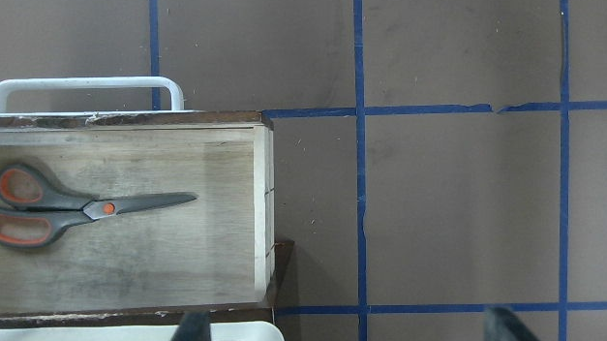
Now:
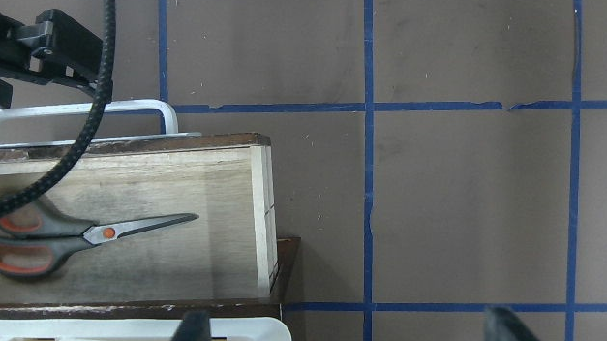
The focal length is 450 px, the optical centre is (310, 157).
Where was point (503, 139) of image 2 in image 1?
[494, 141]
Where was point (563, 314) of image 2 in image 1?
[556, 313]
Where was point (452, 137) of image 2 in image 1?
[443, 139]
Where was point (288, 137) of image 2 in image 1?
[280, 142]
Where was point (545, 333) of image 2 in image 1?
[539, 333]
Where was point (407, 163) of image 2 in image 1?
[398, 166]
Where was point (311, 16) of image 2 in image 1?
[301, 23]
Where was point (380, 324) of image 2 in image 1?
[375, 326]
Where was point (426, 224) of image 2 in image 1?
[419, 226]
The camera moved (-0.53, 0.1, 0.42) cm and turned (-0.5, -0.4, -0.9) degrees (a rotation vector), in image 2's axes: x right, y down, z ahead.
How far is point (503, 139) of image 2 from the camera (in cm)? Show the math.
Match in image 1: (494, 141)
Lens distortion: small
With the camera's turn undone = (494, 141) rotated by (0.5, 0.4, 0.9) degrees = (498, 140)
Parallax in x = 498 - 503 = -5 px, too small to triangulate
Depth ≈ 52.5 cm
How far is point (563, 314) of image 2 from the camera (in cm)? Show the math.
Match in image 1: (556, 313)
Lens distortion: small
With the camera's turn undone = (556, 313) rotated by (0.5, 0.4, 0.9) degrees = (557, 313)
Parallax in x = 557 - 563 = -6 px, too small to triangulate
Depth ≈ 53.3 cm
